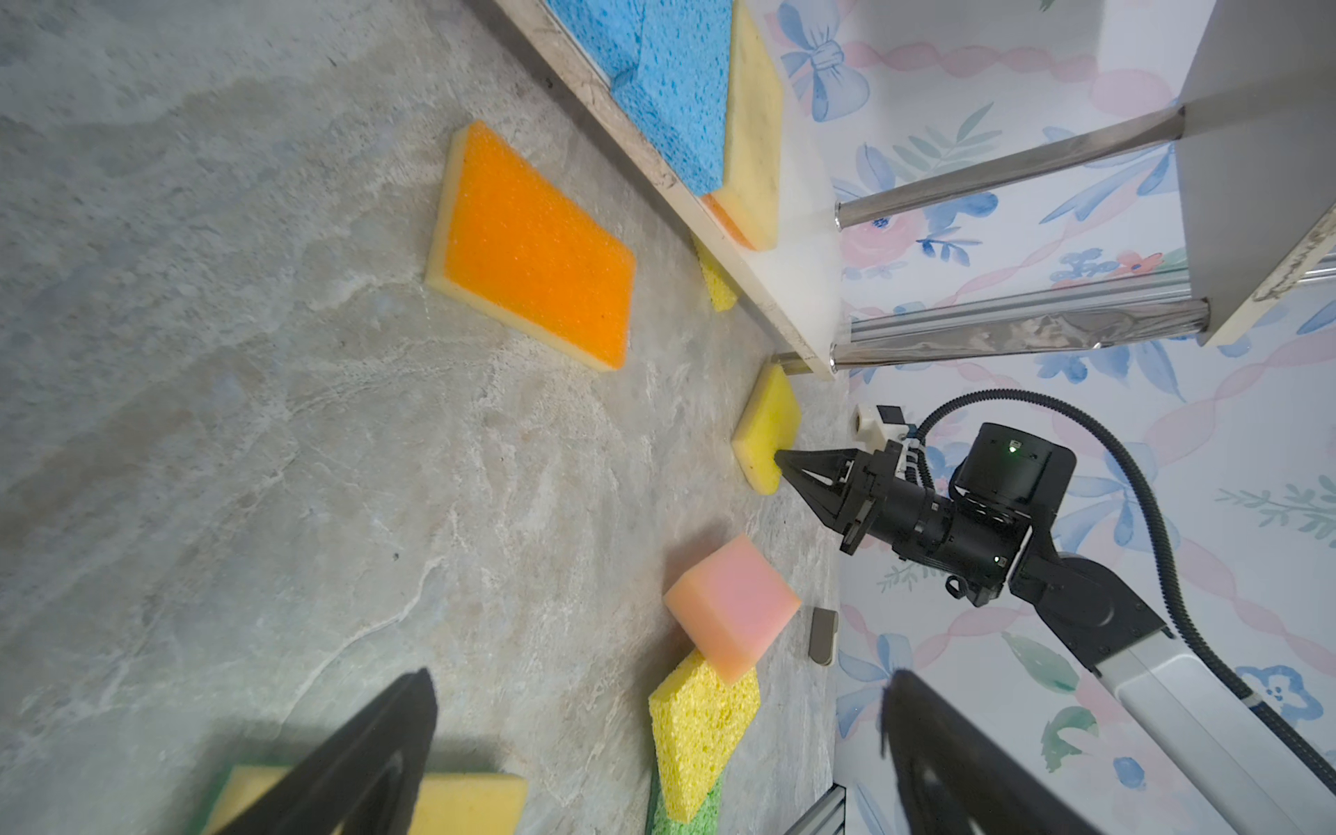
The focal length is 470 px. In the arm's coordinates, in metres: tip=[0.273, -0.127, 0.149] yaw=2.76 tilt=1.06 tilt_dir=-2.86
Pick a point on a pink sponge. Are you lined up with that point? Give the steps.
Pink sponge: pixel (730, 601)
Where the gripper would land if lowered vertically: (345, 601)
Gap right in the picture ≈ 0.229 m
Gap up in the picture ≈ -0.039 m
Picture right, in the arm's axes = (cos(yaw), sin(yaw)) = (cos(2.76), sin(2.76)) = (-0.928, 0.372)
Picture up, in the arm's axes = (-sin(yaw), cos(yaw)) = (-0.372, -0.928)
Move = gap right × picture right + gap up × picture up = 0.229 × (-0.928, 0.372) + (-0.039) × (-0.372, -0.928) = (-0.198, 0.121) m
Goal = tip + move = (0.273, -0.127) + (-0.198, 0.121) = (0.075, -0.006) m
Length of the move = √((-0.198)² + 0.121²) = 0.232 m
Lined up (within 0.02 m)? 0.232 ≥ 0.02, so no
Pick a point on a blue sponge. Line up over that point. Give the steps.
Blue sponge: pixel (670, 94)
Where the gripper would land if lowered vertically: (345, 601)
Gap right in the picture ≈ 0.088 m
Gap up in the picture ≈ 0.207 m
Picture right, in the arm's axes = (cos(yaw), sin(yaw)) = (cos(2.76), sin(2.76)) = (-0.928, 0.372)
Picture up, in the arm's axes = (-sin(yaw), cos(yaw)) = (-0.372, -0.928)
Move = gap right × picture right + gap up × picture up = 0.088 × (-0.928, 0.372) + 0.207 × (-0.372, -0.928) = (-0.159, -0.159) m
Goal = tip + move = (0.273, -0.127) + (-0.159, -0.159) = (0.114, -0.286) m
Length of the move = √((-0.159)² + (-0.159)²) = 0.225 m
Lined up already (within 0.02 m)? 0.225 ≥ 0.02, so no
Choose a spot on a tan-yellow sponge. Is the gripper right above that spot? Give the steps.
Tan-yellow sponge: pixel (702, 714)
Where the gripper would land if lowered vertically: (345, 601)
Gap right in the picture ≈ 0.207 m
Gap up in the picture ≈ -0.105 m
Picture right, in the arm's axes = (cos(yaw), sin(yaw)) = (cos(2.76), sin(2.76)) = (-0.928, 0.372)
Picture up, in the arm's axes = (-sin(yaw), cos(yaw)) = (-0.372, -0.928)
Move = gap right × picture right + gap up × picture up = 0.207 × (-0.928, 0.372) + (-0.105) × (-0.372, -0.928) = (-0.153, 0.174) m
Goal = tip + move = (0.273, -0.127) + (-0.153, 0.174) = (0.120, 0.047) m
Length of the move = √((-0.153)² + 0.174²) = 0.232 m
Lined up (within 0.02 m)? 0.232 ≥ 0.02, so no
